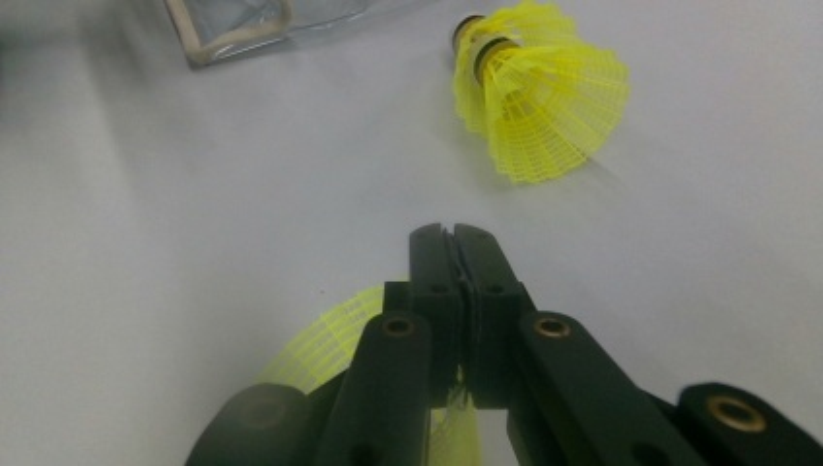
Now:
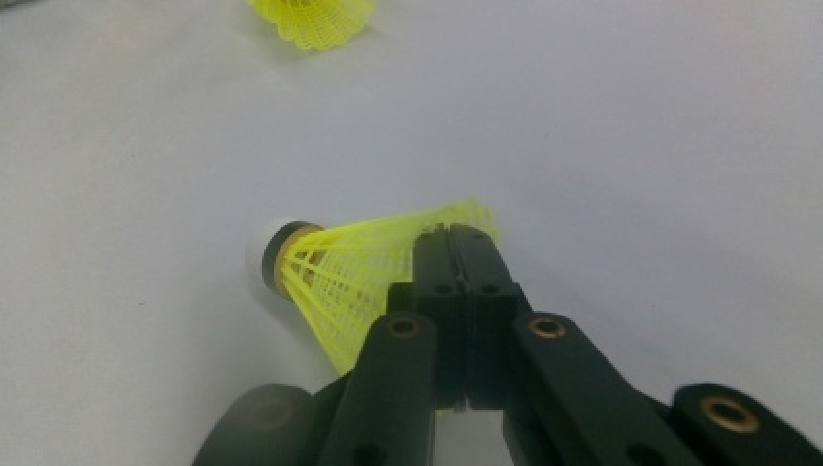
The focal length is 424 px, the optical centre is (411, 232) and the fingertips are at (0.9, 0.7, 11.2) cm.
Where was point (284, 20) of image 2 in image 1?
[495, 137]
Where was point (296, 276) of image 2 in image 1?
out of view
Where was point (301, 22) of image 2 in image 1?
[512, 141]
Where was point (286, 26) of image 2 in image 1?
[496, 145]
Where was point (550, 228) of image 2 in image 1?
out of view
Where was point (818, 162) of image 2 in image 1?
out of view
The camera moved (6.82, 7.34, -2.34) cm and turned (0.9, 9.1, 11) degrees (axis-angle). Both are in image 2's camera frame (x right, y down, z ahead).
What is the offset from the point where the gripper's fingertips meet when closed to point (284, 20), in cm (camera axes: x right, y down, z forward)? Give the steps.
In image 1: (495, 137)
Lens distortion: small
Without the rotation = (495, 137) rotated by (-0.9, -9.1, -11) degrees = (408, 138)
Shift in x = 408 - 284 = 124 px
Pixels from centre = 408 - 411 = -3 px
Depth = (focal length * move right - pixels from centre * move ahead) / shift = (424 * 6.82 - (-3) * (-2.34)) / 124 = (2891.68 - 7.02) / 124 = 2884.66 / 124 = 23.3 cm
Right of the camera = (x - centre x) * depth / focal length = (284 - 411) * 23.3 / 424 = -7.0 cm
Down from the camera = (y - centre y) * depth / focal length = (20 - 232) * 23.3 / 424 = -11.7 cm
Offset = (right, down, depth) - fingertips = (-7.0, -11.7, 23.3) - (0.9, 0.7, 11.2) = (-7.9, -12.4, 12.1) cm
Between the fingers? no
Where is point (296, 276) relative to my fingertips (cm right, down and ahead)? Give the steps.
In image 1: out of view, so can't triangulate
Depth ≈ 12.9 cm
Right of the camera = (x - centre x) * depth / focal length = (296 - 411) * 12.9 / 424 = -3.5 cm
Down from the camera = (y - centre y) * depth / focal length = (276 - 232) * 12.9 / 424 = 1.3 cm
Offset = (right, down, depth) - fingertips = (-3.5, 1.3, 12.9) - (0.9, 0.7, 11.2) = (-4.4, 0.6, 1.7) cm
Between the fingers? maybe
